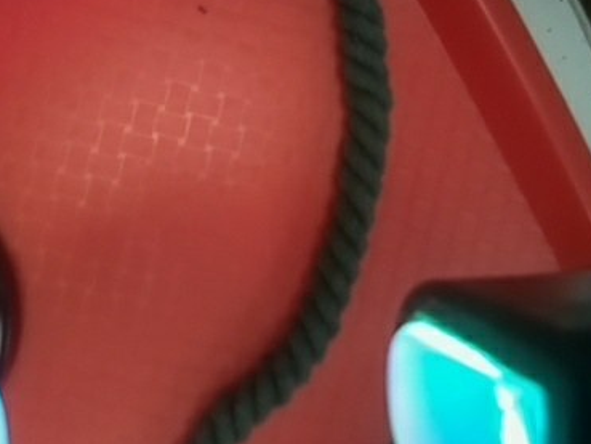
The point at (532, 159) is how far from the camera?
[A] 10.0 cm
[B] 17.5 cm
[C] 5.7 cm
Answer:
[B] 17.5 cm
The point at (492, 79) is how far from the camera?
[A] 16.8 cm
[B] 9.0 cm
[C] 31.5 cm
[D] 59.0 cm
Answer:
[A] 16.8 cm
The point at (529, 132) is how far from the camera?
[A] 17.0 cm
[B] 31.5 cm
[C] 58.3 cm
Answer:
[A] 17.0 cm
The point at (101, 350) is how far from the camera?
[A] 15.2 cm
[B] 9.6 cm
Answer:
[A] 15.2 cm
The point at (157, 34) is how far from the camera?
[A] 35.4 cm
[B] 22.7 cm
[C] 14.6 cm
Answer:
[C] 14.6 cm
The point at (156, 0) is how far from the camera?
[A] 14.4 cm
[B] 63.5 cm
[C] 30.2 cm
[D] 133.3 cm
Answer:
[A] 14.4 cm
